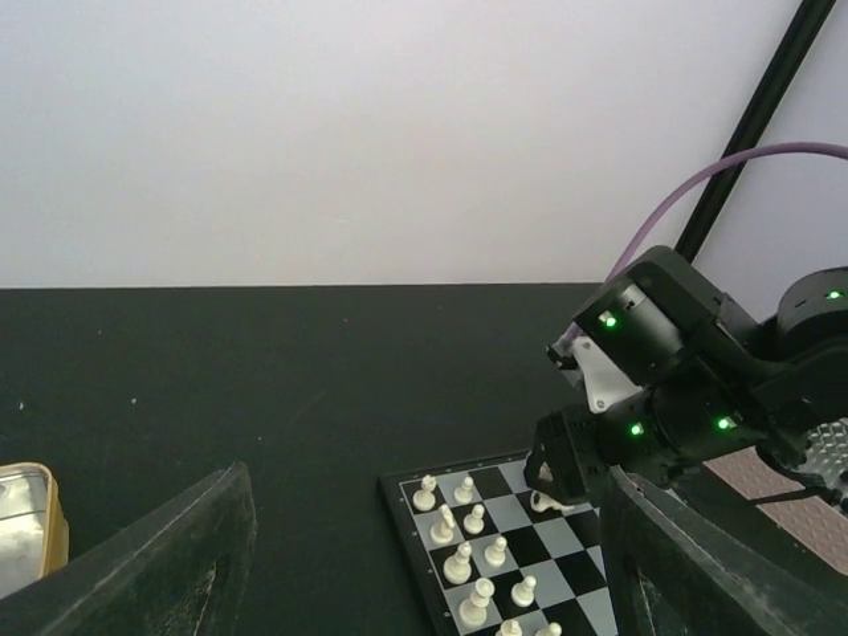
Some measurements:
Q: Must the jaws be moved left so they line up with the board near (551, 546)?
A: Nope
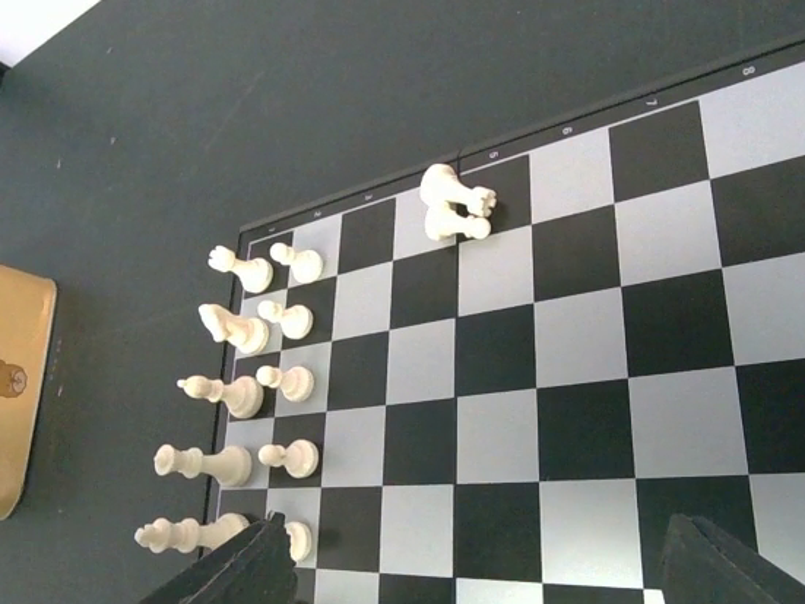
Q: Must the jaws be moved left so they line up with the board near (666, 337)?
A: Nope
